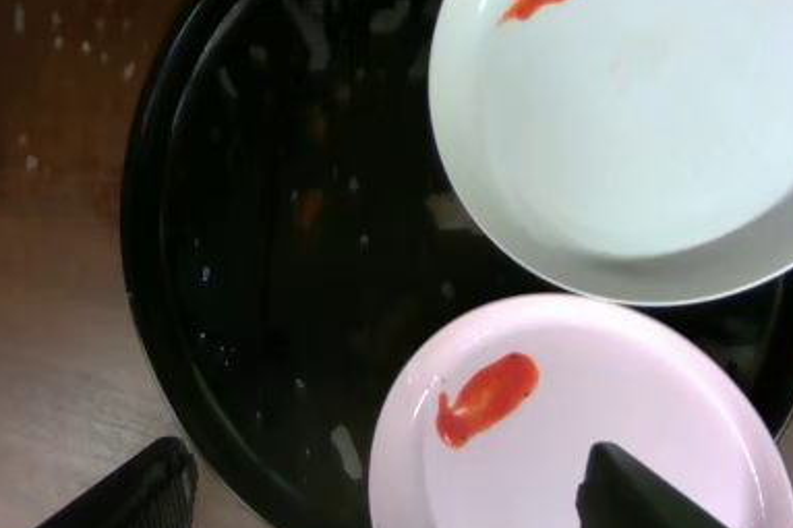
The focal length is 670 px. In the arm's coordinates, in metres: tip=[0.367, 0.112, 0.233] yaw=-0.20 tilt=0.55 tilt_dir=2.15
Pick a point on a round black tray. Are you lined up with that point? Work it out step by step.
Round black tray: pixel (245, 230)
Where the gripper would land: (582, 290)
Error right in the image ≈ -0.192 m
Error up in the image ≈ 0.019 m
Image right, in the arm's axes = (cos(yaw), sin(yaw)) = (cos(-0.20), sin(-0.20)) = (0.980, -0.199)
Image up, in the arm's axes = (-sin(yaw), cos(yaw)) = (0.199, 0.980)
Move = error right × image right + error up × image up = -0.192 × (0.980, -0.199) + 0.019 × (0.199, 0.980) = (-0.184, 0.057) m
Goal = tip + move = (0.367, 0.112) + (-0.184, 0.057) = (0.183, 0.169) m
Length of the move = √((-0.184)² + 0.057²) = 0.193 m
Lined up (within 0.02 m)? 0.193 ≥ 0.02, so no
